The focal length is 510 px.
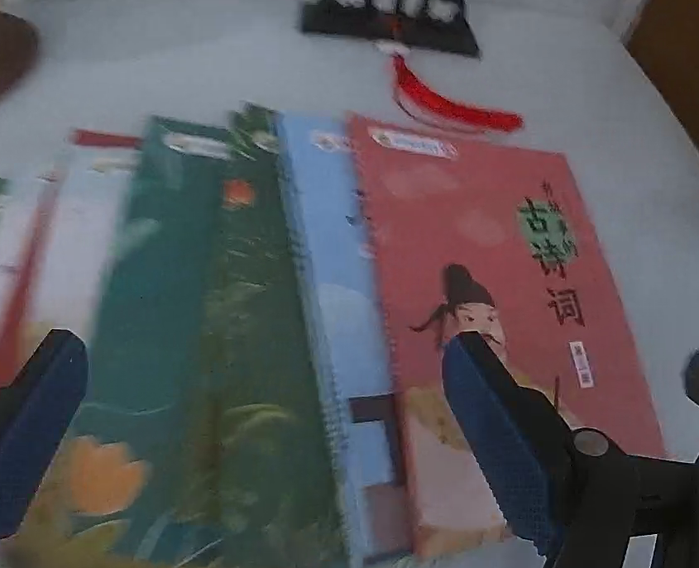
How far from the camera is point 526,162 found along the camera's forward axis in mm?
313

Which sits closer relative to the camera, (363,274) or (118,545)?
(118,545)

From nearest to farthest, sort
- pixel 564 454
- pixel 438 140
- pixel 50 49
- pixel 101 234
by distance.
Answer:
pixel 564 454 < pixel 101 234 < pixel 438 140 < pixel 50 49

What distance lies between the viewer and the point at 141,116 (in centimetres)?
30.2

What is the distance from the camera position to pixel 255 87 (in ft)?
1.10

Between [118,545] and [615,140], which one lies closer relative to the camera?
[118,545]

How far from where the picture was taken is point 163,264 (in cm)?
21.7

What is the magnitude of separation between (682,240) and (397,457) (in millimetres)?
304

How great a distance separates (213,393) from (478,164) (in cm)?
20.0

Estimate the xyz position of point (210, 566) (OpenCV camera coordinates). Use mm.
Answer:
(-47, 110, 168)

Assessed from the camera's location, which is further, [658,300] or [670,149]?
[670,149]

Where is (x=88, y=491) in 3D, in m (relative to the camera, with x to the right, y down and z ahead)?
(-0.094, 0.084, 0.164)

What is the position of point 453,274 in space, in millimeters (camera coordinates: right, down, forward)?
(51, -4, 244)

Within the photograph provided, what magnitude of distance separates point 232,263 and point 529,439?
164 millimetres

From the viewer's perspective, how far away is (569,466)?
77 mm

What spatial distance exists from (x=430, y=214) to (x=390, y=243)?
34mm

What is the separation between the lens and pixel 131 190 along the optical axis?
23.1 centimetres

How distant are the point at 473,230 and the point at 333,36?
0.724 ft

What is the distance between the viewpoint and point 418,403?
203 mm

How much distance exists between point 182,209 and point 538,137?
273mm

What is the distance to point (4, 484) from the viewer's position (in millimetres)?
65

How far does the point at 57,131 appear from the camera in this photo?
0.28 m

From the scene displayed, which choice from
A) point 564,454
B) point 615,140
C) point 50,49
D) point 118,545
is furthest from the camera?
point 615,140
